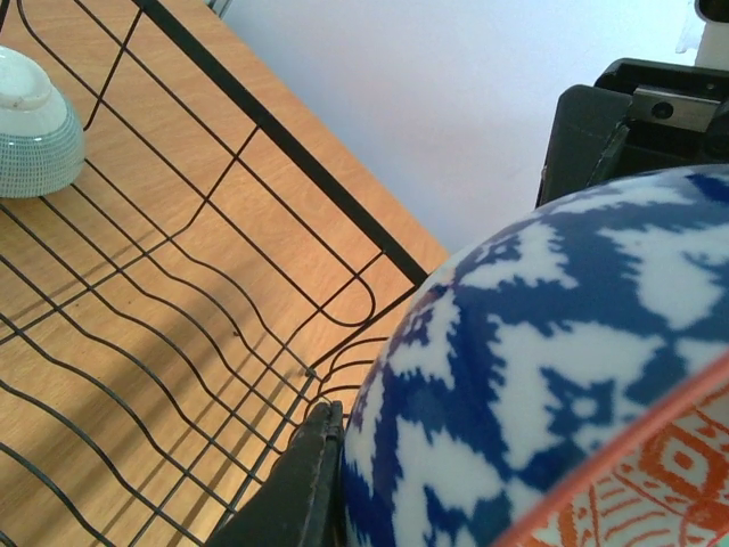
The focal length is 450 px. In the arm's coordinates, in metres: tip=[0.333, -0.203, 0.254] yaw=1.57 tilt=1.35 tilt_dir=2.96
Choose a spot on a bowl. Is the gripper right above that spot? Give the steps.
Bowl: at (41, 131)
Going straight down, the gripper lands at: (363, 428)
Offset right in the picture ≈ -0.147 m
Offset up in the picture ≈ 0.233 m
Picture right, in the arm's axes = (cos(yaw), sin(yaw)) = (cos(1.57), sin(1.57)) = (0.001, 1.000)
Picture up, in the arm's axes = (-sin(yaw), cos(yaw)) = (-1.000, 0.001)
Move = offset right × picture right + offset up × picture up = -0.147 × (0.001, 1.000) + 0.233 × (-1.000, 0.001) = (-0.233, -0.147) m
New position = tip + move = (0.333, -0.203) + (-0.233, -0.147) = (0.100, -0.350) m
Length of the move = √((-0.233)² + (-0.147)²) = 0.275 m
Lined up (within 0.02 m)? 0.275 ≥ 0.02, so no
